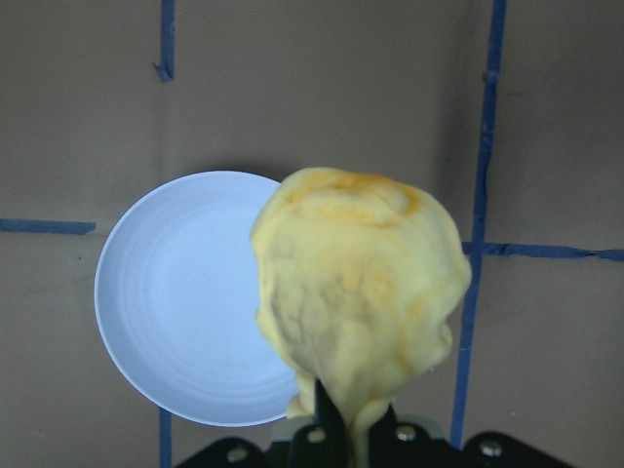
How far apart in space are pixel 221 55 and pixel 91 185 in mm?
142

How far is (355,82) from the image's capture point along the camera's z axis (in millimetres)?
340

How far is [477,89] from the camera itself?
34.1 centimetres

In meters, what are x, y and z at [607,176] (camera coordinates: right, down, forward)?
(0.229, -0.044, 0.352)

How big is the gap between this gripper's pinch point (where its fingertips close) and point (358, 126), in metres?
0.23

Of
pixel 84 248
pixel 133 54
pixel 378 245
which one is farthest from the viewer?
pixel 84 248

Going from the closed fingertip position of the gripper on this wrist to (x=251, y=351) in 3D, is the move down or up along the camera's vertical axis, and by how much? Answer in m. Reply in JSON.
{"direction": "down", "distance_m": 0.039}

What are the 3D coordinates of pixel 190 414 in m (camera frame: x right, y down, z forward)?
(-0.097, 0.142, 0.357)

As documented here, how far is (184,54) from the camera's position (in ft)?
1.10

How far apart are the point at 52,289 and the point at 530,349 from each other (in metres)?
0.39

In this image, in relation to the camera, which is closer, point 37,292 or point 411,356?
point 411,356

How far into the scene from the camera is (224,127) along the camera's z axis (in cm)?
34.5

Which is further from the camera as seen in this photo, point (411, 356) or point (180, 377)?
point (180, 377)

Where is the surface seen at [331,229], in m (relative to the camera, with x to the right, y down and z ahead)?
(0.005, -0.001, 0.128)

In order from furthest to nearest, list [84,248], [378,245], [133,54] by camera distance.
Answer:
[84,248] > [133,54] > [378,245]

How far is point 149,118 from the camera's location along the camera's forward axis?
0.34m

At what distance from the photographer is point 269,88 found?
341 millimetres

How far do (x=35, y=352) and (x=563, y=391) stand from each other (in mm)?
441

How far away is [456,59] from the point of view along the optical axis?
338 millimetres

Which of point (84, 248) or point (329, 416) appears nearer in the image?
point (329, 416)

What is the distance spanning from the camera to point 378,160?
0.35 metres

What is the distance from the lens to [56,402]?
1.248 ft

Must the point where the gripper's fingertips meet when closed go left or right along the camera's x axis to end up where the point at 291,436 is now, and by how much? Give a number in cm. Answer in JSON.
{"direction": "left", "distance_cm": 1.8}

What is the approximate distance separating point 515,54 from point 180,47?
24.8 centimetres

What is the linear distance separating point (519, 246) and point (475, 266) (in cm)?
3.8

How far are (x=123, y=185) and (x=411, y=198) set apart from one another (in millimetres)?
284

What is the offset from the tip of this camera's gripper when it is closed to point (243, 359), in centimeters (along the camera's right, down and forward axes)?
(-7.0, 4.5, 21.2)
